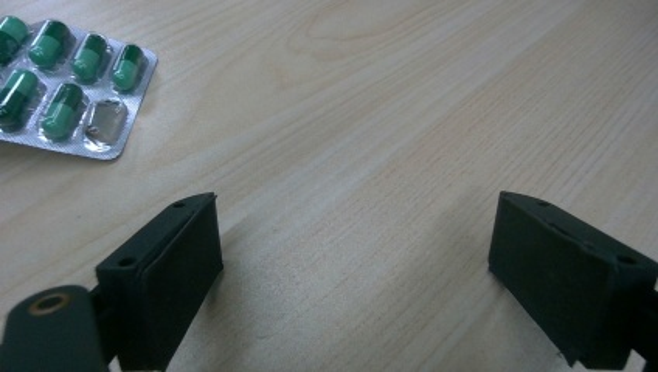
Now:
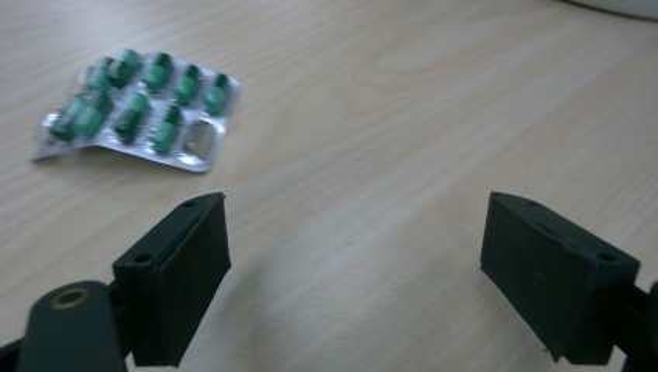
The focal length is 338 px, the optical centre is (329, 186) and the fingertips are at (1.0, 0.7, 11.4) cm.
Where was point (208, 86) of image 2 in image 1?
[116, 59]
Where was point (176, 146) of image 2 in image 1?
[78, 131]
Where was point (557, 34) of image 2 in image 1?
out of view
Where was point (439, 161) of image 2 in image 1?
[377, 134]
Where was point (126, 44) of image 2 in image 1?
[14, 13]
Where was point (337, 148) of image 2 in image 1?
[266, 124]
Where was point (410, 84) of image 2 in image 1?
[348, 50]
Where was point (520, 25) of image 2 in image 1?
out of view
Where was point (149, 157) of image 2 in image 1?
[45, 146]
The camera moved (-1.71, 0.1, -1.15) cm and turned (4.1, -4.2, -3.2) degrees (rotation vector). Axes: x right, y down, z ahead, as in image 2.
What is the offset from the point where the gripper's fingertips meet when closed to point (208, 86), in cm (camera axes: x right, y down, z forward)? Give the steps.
In image 1: (116, 59)
Lens distortion: small
Corrected for the turn = (116, 59) rotated by (-4.1, 4.2, 3.2) degrees = (160, 80)
Shift in x = 160 − 208 = -48 px
Pixels from centre = 160 − 329 = -169 px
Depth = (focal length × move right − pixels from centre × move ahead) ÷ shift = (338 × (-1.71) − (-169) × (-1.15)) ÷ (-48) = (-577.98 − 194.35) ÷ (-48) = -772.33 ÷ (-48) = 16.1 cm
Right of the camera = (x − centre x) × depth ÷ focal length = (208 − 329) × 16.1 ÷ 338 = -5.8 cm
Down from the camera = (y − centre y) × depth ÷ focal length = (86 − 186) × 16.1 ÷ 338 = -4.8 cm
Offset = (right, down, depth) − fingertips = (-5.8, -4.8, 16.1) − (1.0, 0.7, 11.4) = (-6.8, -5.5, 4.7) cm
Between the fingers? no
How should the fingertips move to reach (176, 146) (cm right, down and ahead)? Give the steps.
In image 1: (78, 131)
Lens distortion: small
Corrected for the turn = (78, 131) rotated by (-4.1, 4.2, 3.2) degrees = (119, 145)
Shift in x = 119 − 176 = -57 px
Pixels from centre = 119 − 329 = -210 px
Depth = (focal length × move right − pixels from centre × move ahead) ÷ shift = (338 × (-1.71) − (-210) × (-1.15)) ÷ (-57) = (-577.98 − 241.5) ÷ (-57) = -819.48 ÷ (-57) = 14.4 cm
Right of the camera = (x − centre x) × depth ÷ focal length = (176 − 329) × 14.4 ÷ 338 = -6.5 cm
Down from the camera = (y − centre y) × depth ÷ focal length = (146 − 186) × 14.4 ÷ 338 = -1.7 cm
Offset = (right, down, depth) − fingertips = (-6.5, -1.7, 14.4) − (1.0, 0.7, 11.4) = (-7.5, -2.4, 3.0) cm
Between the fingers? no
